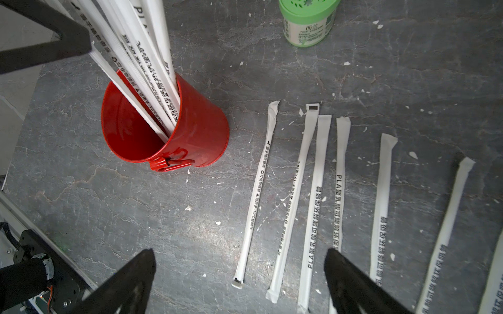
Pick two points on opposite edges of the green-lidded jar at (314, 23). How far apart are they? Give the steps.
True size ≈ 5.7 cm
Edge pixels: (283, 23), (332, 23)
Size in the image = 332 - 283 = 49 px
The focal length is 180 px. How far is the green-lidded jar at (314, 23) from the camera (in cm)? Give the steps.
Depth = focal length · true size / size in the image = 180 · 5.7 / 49 = 20.9 cm
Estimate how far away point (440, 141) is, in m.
0.18
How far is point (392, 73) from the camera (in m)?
0.20
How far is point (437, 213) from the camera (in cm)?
18.2
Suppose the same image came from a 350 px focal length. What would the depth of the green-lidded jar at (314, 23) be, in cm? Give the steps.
Depth = focal length · true size / size in the image = 350 · 5.7 / 49 = 40.7 cm
